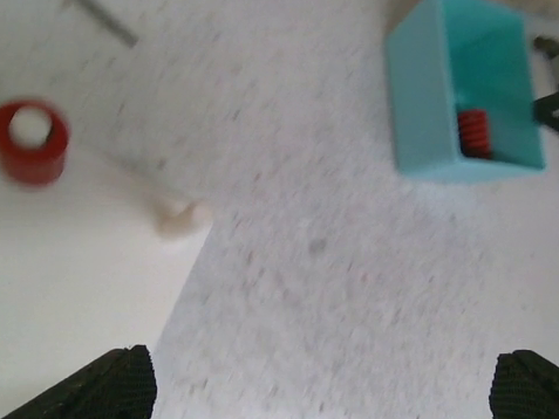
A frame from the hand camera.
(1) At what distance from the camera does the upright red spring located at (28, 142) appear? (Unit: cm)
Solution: 20.0 cm
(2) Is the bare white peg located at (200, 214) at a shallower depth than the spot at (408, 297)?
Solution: yes
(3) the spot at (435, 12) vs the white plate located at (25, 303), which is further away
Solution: the spot at (435, 12)
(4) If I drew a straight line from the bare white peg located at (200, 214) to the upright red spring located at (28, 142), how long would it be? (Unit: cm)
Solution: 7.7 cm
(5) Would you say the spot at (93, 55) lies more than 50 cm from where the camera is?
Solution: no
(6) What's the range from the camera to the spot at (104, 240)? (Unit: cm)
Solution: 26.2 cm
